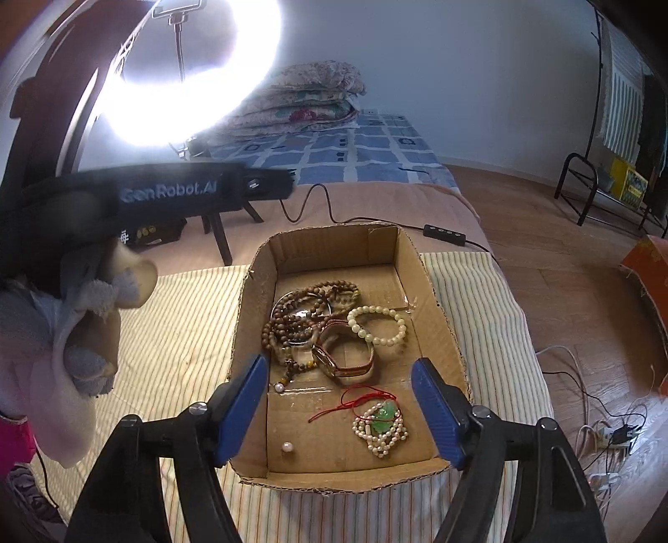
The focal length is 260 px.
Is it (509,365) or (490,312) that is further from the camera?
(490,312)

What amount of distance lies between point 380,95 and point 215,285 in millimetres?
1471

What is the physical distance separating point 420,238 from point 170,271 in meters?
0.419

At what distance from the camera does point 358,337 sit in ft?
0.868

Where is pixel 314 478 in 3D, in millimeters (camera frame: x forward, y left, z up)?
(167, 17, -152)

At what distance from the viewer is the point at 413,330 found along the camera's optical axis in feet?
0.876

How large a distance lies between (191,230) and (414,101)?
1440 mm

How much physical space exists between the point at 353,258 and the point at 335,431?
209mm

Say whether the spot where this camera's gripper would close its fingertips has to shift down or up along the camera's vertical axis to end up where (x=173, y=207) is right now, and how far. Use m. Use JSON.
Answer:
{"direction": "up", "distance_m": 0.062}

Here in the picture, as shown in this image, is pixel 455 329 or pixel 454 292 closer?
pixel 455 329

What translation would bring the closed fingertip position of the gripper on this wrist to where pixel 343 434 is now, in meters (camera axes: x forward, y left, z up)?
(0.070, -0.006, -0.089)

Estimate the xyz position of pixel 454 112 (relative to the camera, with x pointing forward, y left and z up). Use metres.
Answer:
(1.172, -0.723, 1.081)

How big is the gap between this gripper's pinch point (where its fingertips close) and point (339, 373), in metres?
0.104

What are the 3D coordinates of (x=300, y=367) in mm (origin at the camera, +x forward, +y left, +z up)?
(245, 35, -77)

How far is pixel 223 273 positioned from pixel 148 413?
22.6cm

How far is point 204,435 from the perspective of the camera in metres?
0.066

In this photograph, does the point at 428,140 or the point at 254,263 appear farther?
the point at 428,140

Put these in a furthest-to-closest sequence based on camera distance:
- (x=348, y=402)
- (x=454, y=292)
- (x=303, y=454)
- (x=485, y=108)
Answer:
1. (x=485, y=108)
2. (x=454, y=292)
3. (x=348, y=402)
4. (x=303, y=454)

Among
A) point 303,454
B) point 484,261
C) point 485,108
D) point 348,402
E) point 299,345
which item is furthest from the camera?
point 485,108

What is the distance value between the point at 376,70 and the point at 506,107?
33.51 inches

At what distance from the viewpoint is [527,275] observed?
0.757m

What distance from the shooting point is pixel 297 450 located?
0.191m

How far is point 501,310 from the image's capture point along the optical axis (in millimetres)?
277

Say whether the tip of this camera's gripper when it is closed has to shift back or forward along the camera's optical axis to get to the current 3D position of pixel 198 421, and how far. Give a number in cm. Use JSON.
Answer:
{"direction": "back", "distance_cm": 6.1}

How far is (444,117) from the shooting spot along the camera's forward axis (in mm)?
1208

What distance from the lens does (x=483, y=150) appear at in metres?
1.313

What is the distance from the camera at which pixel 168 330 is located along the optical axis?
0.293 metres
